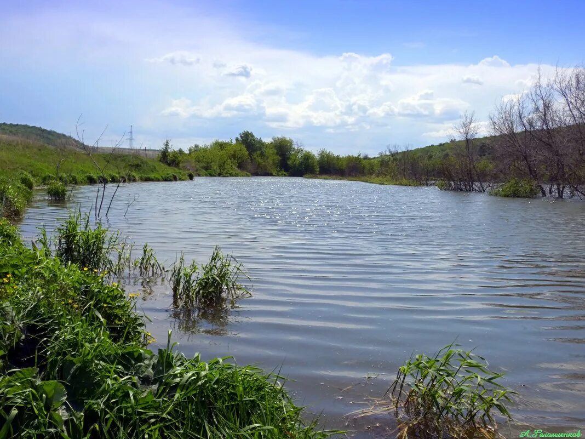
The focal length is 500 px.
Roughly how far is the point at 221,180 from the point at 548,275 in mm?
49815

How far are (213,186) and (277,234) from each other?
1169 inches

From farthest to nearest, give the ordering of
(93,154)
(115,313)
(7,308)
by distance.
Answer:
(93,154), (115,313), (7,308)

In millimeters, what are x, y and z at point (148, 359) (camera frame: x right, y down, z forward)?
(-939, 912, 3248)

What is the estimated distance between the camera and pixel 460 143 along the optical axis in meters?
44.6

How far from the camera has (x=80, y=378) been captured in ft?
9.50

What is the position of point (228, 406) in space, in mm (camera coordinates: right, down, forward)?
(-377, 1093, 2912)

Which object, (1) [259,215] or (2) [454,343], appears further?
(1) [259,215]

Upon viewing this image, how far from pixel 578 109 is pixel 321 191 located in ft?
63.2

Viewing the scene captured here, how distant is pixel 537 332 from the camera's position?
5625mm

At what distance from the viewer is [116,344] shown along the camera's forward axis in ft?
11.5

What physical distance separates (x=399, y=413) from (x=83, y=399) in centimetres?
223

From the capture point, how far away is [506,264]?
9570 mm

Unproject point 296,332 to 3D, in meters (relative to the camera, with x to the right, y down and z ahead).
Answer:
(0.04, 1.24, 5.43)

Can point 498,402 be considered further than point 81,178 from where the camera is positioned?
No

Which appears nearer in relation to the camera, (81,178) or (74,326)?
(74,326)

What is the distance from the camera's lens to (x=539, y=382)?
4.34 metres

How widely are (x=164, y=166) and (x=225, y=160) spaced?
2025cm

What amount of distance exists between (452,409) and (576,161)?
2973cm

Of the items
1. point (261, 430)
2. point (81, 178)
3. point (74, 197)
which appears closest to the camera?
point (261, 430)

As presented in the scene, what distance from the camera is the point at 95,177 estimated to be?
113 feet

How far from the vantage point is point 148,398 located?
2.80 metres

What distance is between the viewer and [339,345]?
5.11m
